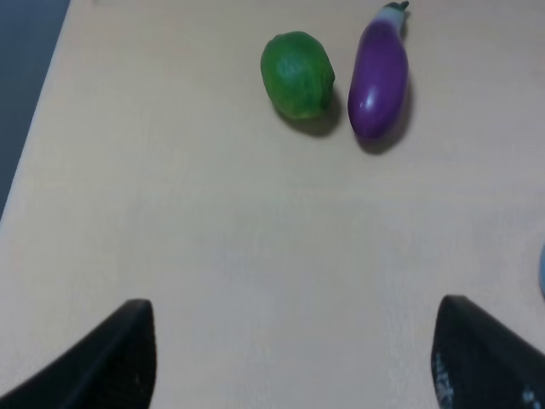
1. The surface at 5,383 — depth in meters? Just the number.
0.34
2. Estimate the extra distance from the camera to the surface at 255,39 compared with the surface at 495,198. Answer in meters. Just the number.
0.09
3. What's the camera's distance to the surface at 163,182 in meters? Just the number.
0.42
